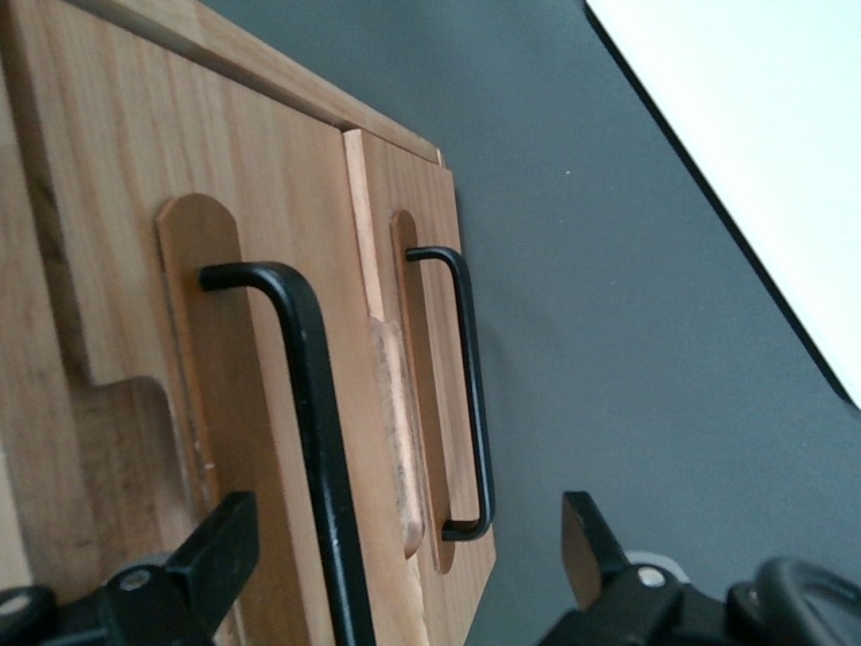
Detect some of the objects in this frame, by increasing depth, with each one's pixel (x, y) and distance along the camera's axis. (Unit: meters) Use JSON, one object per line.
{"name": "wooden cabinet", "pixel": [121, 111], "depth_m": 0.135}
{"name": "white panel", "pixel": [764, 96], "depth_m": 0.327}

